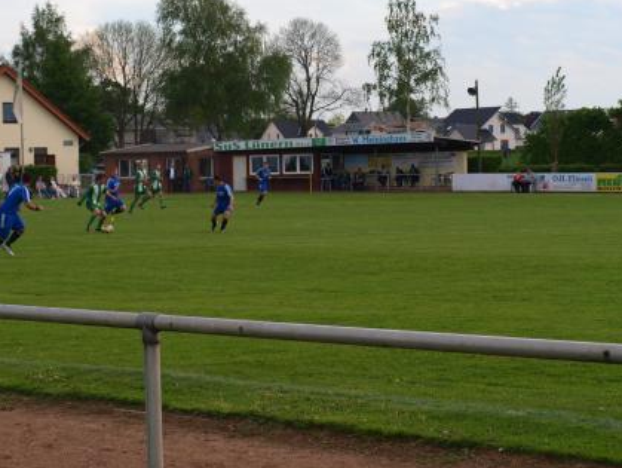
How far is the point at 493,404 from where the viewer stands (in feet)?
30.1

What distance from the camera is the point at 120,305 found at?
53.4 feet

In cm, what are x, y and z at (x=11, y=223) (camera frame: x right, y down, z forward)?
(-611, -21, 2566)

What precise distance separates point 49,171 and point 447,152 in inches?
967

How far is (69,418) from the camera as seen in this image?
913 centimetres

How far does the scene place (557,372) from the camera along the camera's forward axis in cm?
1052

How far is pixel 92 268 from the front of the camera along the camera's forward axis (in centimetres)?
2266

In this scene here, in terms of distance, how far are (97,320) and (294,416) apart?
11.0 ft

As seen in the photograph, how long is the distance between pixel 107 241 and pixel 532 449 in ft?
76.4

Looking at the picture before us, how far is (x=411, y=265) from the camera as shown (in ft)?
71.5

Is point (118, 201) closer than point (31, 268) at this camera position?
No

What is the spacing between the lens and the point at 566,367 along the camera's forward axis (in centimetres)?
1075

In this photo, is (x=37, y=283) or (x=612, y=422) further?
(x=37, y=283)

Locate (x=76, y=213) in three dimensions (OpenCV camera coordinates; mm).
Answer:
(-9030, -799, 48544)

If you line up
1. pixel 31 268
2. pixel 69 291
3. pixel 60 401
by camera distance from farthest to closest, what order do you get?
pixel 31 268 → pixel 69 291 → pixel 60 401

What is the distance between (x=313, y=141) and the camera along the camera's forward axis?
76.9m

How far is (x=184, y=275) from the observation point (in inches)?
816

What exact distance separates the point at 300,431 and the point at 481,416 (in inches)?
49.8

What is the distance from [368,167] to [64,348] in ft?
213

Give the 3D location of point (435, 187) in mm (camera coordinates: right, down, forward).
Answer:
(7283, -2690, 73963)

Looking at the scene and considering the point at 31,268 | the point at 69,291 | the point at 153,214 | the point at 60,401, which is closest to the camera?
the point at 60,401

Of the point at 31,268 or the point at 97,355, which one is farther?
the point at 31,268

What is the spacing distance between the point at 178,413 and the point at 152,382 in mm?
3448
